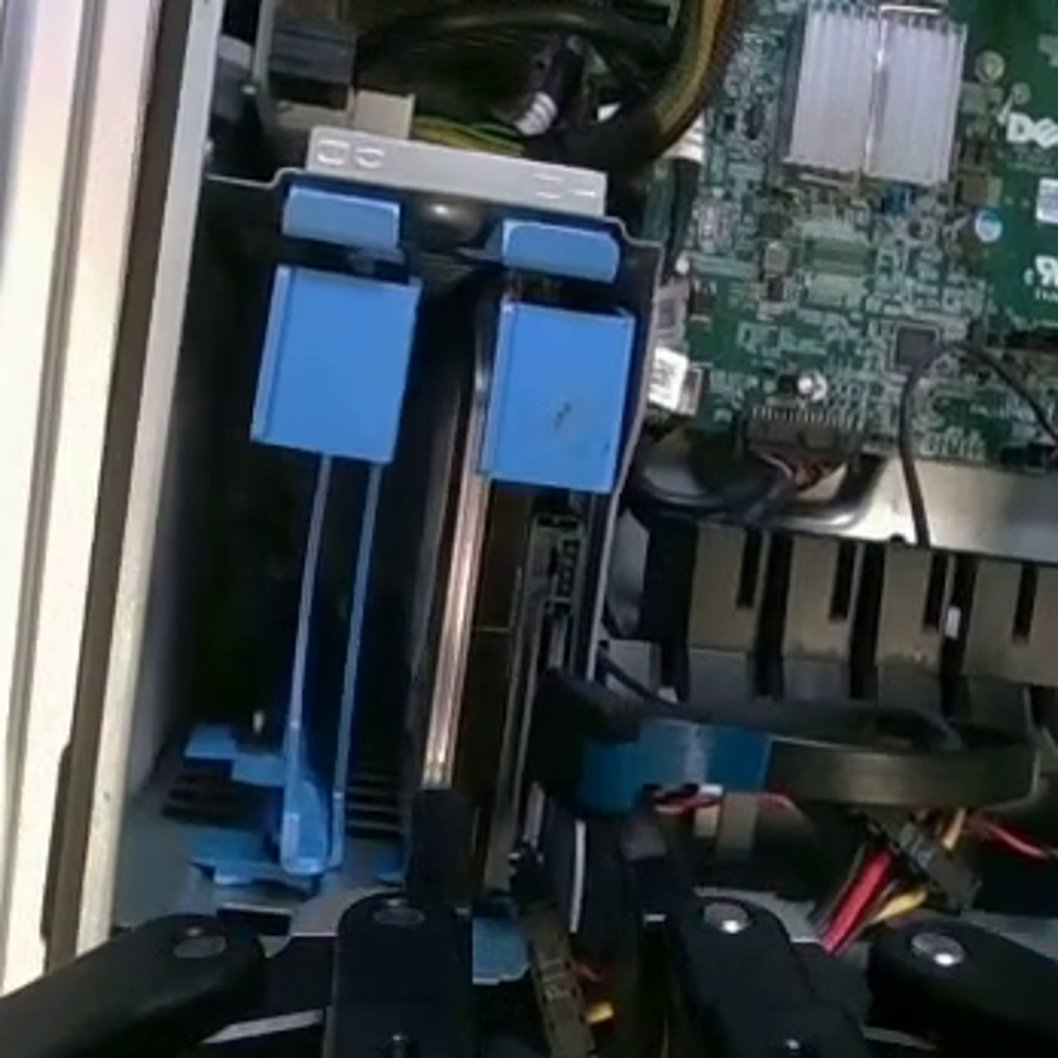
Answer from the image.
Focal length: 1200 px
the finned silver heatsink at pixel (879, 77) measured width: 4cm.
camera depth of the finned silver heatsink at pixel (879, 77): 31cm.
